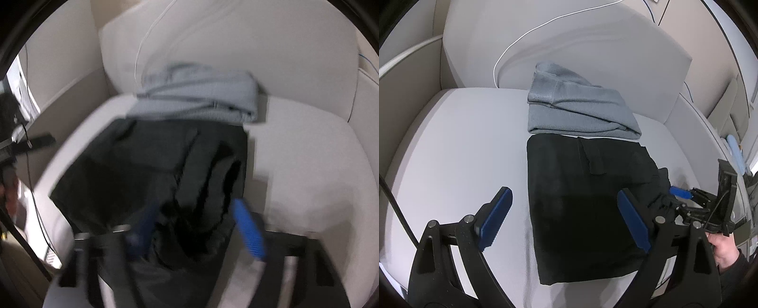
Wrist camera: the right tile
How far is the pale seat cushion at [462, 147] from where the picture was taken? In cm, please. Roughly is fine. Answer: 26 centimeters.
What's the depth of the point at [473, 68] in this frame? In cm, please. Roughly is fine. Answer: 37 centimeters.
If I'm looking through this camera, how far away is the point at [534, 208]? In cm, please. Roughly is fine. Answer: 20 centimeters.
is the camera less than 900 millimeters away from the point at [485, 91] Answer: Yes.
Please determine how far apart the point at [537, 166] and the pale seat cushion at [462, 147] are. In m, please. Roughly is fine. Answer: 0.19 meters.
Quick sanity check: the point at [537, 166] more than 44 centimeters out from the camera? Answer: No.
